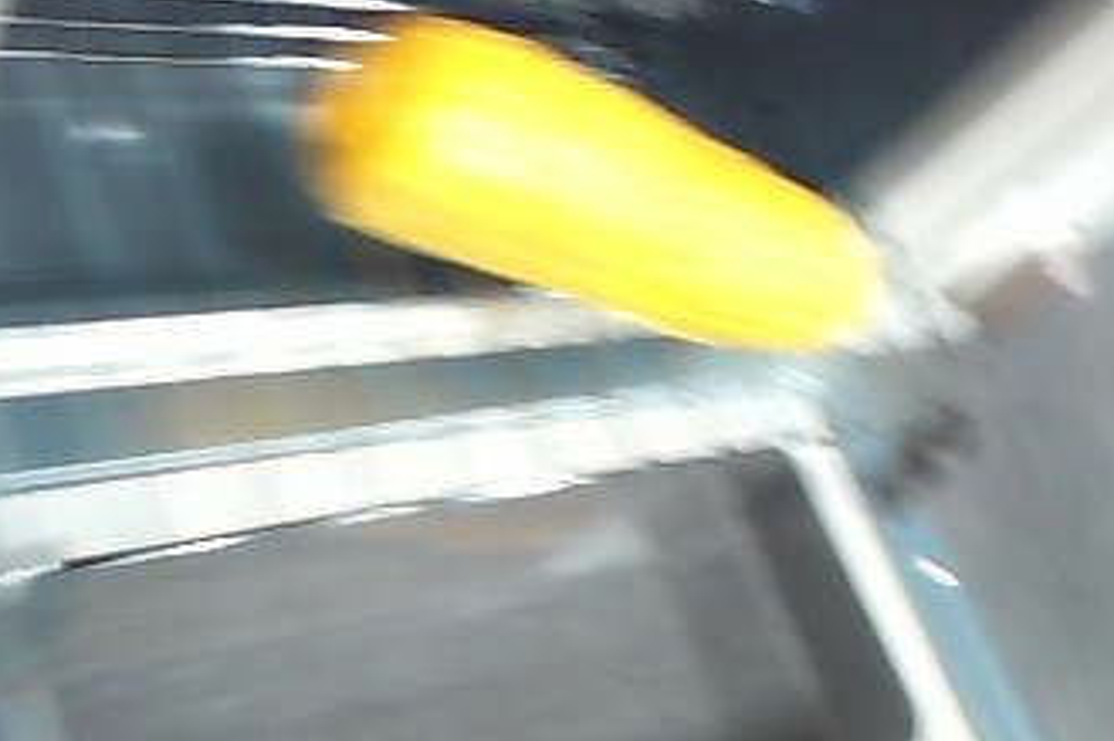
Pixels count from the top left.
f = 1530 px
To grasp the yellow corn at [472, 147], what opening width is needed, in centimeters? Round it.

4

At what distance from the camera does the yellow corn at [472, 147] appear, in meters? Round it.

0.28

